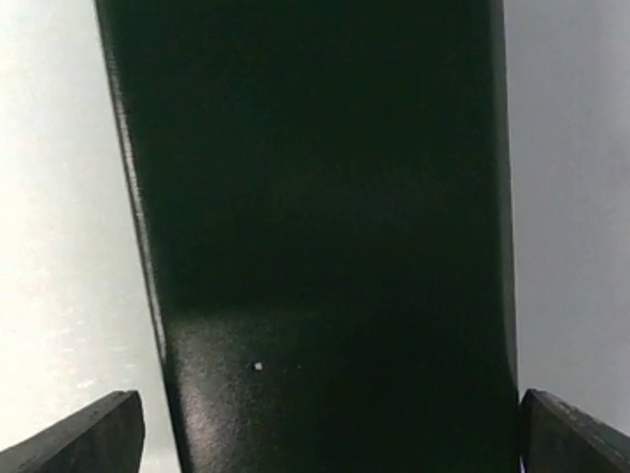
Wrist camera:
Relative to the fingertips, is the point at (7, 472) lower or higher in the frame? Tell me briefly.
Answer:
The point at (7, 472) is lower in the frame.
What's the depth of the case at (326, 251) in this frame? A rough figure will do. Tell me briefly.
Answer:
Its depth is about 13 centimetres.
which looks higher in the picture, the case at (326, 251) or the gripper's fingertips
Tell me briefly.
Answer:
In the picture, the case at (326, 251) appears higher than the gripper's fingertips.
